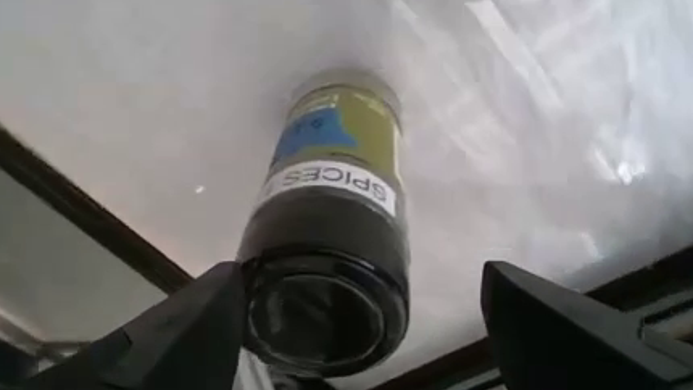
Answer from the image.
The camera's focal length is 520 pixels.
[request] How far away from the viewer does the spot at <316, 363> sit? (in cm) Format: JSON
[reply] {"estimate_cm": 13.2}
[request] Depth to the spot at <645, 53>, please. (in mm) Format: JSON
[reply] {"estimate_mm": 187}
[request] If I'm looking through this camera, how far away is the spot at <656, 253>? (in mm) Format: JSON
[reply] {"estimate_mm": 236}
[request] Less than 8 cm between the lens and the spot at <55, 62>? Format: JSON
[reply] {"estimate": false}
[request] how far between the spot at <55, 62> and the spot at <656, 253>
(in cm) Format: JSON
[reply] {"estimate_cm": 26.7}
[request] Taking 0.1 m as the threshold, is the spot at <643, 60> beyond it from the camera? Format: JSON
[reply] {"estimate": true}
